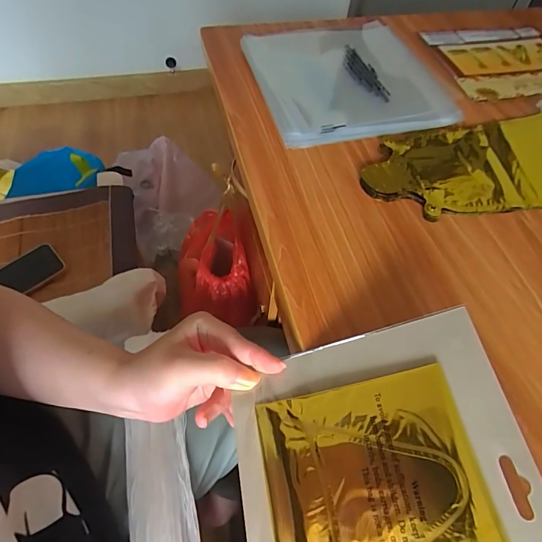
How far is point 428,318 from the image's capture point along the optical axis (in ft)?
0.80

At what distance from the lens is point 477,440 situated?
210mm

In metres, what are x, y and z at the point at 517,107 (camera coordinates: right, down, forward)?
(0.286, -0.190, 0.451)

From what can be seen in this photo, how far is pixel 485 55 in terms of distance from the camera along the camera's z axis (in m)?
0.51

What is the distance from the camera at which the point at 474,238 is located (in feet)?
1.11

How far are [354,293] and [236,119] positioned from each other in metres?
0.24

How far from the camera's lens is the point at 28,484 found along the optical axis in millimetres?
322

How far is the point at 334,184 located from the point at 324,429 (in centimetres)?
22.7

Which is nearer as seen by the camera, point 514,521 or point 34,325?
point 514,521

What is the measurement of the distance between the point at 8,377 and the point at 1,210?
0.56 meters

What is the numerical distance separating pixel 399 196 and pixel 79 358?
1.021 ft

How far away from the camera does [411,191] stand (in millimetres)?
359

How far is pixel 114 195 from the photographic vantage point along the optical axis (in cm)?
78.7

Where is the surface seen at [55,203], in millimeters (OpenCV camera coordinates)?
(-421, -133, 758)

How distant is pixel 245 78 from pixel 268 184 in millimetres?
174

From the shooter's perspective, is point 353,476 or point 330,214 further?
point 330,214

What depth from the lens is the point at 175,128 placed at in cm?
162.1

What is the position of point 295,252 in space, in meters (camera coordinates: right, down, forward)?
(0.020, -0.015, 0.319)

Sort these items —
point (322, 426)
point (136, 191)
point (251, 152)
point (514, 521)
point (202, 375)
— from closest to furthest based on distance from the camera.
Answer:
1. point (514, 521)
2. point (322, 426)
3. point (202, 375)
4. point (251, 152)
5. point (136, 191)

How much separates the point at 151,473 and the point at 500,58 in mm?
649

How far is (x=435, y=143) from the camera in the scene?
397mm

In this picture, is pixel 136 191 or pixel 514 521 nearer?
pixel 514 521

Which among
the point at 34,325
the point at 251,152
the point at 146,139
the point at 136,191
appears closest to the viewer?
the point at 34,325
